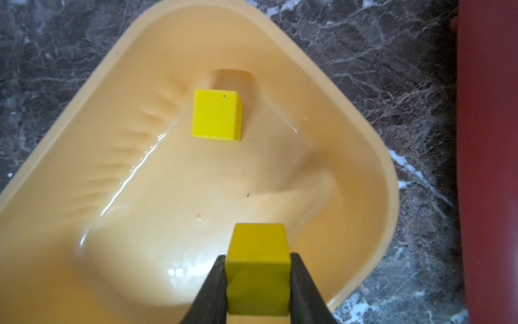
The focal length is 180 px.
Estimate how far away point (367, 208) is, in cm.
10.0
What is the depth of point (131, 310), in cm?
16.3
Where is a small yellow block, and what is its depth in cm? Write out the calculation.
Position in the image: (258, 261)
Edges: (225, 268), (290, 270)
Apparent span = sqrt((290 - 225)^2 + (270 - 268)^2) = 65 px
True span ≈ 2.9 cm
Depth = focal length * true span / apparent span = 180 * 2.9 / 65 = 8.0 cm
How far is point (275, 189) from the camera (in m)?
0.152
